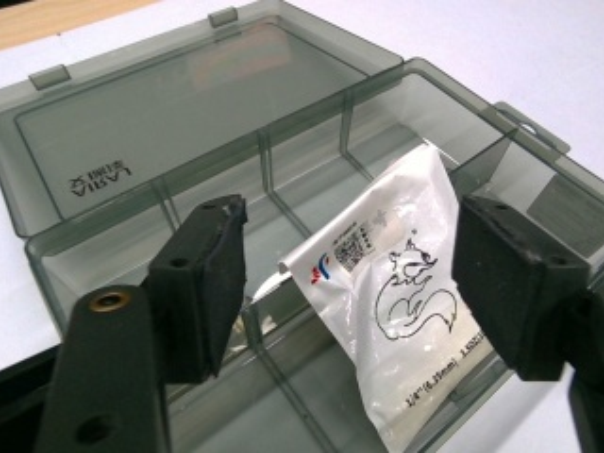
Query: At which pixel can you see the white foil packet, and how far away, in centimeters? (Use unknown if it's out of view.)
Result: (391, 284), 14.4 cm
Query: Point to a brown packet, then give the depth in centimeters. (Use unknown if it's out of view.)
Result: unknown
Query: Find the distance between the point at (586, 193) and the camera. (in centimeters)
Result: 16.5 cm
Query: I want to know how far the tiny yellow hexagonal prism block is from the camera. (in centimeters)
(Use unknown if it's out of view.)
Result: unknown
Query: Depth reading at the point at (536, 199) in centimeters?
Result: 18.7 cm
